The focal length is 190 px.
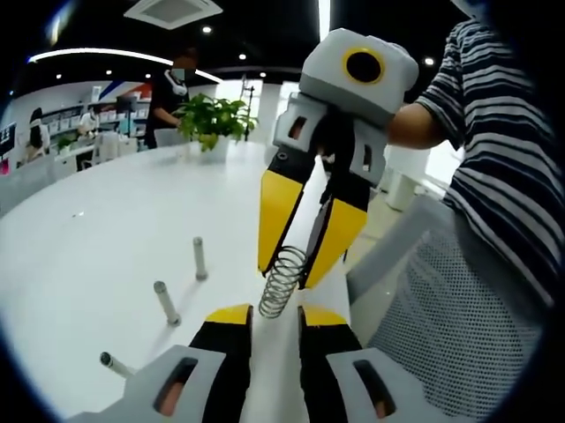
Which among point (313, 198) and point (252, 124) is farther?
point (252, 124)

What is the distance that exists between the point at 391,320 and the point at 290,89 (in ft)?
16.684

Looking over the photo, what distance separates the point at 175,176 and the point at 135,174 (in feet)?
0.636

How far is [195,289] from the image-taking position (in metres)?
0.196

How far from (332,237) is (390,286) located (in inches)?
7.82

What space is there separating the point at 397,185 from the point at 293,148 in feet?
11.900

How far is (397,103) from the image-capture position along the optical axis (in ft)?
0.310

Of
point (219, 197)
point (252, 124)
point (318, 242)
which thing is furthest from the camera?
point (252, 124)

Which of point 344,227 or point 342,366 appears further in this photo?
point 344,227

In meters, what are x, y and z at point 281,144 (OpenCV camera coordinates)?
(0.000, -0.043, 0.102)

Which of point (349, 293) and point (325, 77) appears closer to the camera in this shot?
point (325, 77)

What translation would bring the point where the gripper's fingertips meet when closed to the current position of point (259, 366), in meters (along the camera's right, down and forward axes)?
(-0.023, 0.075, 0.014)

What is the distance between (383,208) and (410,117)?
3.408 meters

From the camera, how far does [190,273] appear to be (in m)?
0.216

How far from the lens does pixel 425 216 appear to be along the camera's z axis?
0.186 metres

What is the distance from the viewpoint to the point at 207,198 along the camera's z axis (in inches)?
16.84

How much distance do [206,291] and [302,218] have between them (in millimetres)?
264

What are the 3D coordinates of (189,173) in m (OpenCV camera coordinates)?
(-0.326, -0.163, 0.601)

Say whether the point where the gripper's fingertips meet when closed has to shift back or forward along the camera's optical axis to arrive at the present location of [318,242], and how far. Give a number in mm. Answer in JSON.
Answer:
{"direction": "back", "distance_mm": 30}

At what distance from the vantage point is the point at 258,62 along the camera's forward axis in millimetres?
3365

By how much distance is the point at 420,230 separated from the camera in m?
0.192

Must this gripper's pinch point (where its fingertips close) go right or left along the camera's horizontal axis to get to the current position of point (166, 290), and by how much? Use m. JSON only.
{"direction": "left", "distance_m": 0.100}

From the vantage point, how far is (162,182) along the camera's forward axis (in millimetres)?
490

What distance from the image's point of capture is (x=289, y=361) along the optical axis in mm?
138

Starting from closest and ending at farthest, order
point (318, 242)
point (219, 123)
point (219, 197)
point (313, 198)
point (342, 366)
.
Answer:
point (342, 366)
point (318, 242)
point (219, 197)
point (313, 198)
point (219, 123)

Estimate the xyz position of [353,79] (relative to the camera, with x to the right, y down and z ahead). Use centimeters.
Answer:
(4.9, -9.3, 9.2)

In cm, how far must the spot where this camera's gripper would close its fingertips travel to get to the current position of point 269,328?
7.9
